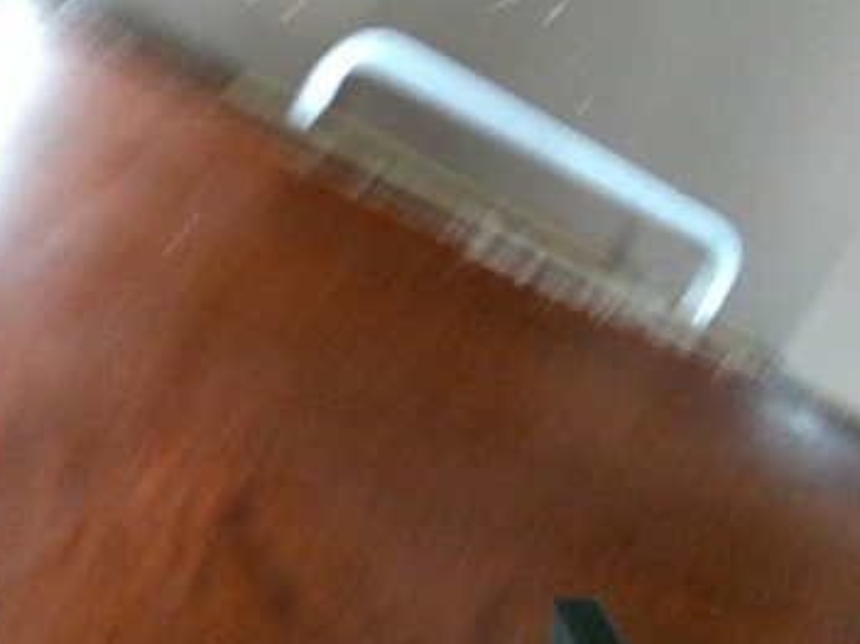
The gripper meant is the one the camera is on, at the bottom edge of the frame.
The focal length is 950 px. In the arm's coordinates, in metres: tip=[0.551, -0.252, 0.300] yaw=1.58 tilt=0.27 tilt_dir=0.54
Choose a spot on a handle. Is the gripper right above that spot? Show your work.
Handle: at (515, 140)
Spot straight below the gripper: (235, 397)
Offset right in the picture ≈ 0.150 m
Offset up in the picture ≈ 0.027 m
Picture right, in the arm's axes = (cos(yaw), sin(yaw)) = (cos(1.58), sin(1.58)) = (-0.009, 1.000)
Picture up, in the arm's axes = (-sin(yaw), cos(yaw)) = (-1.000, -0.009)
Move = offset right · picture right + offset up · picture up = 0.150 · (-0.009, 1.000) + 0.027 · (-1.000, -0.009) = (-0.028, 0.150) m
Target = tip + move = (0.551, -0.252) + (-0.028, 0.150) = (0.523, -0.102) m
Distance to move = √((-0.028)² + 0.150²) = 0.153 m
Lined up (within 0.02 m)? 0.153 ≥ 0.02, so no
